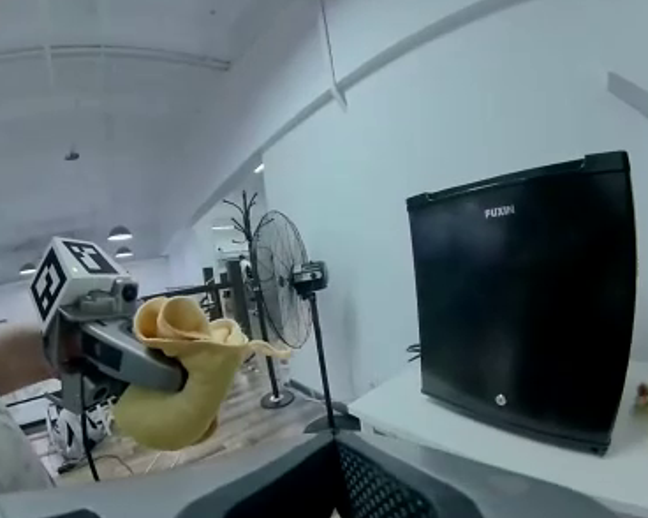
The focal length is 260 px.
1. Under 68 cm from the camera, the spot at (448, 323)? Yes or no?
yes
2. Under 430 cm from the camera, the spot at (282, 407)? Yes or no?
yes
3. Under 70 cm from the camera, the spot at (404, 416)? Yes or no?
yes
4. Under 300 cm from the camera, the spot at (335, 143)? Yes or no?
yes
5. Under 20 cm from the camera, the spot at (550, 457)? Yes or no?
no
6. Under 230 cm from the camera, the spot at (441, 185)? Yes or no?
yes
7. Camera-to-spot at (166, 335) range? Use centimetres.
17 cm
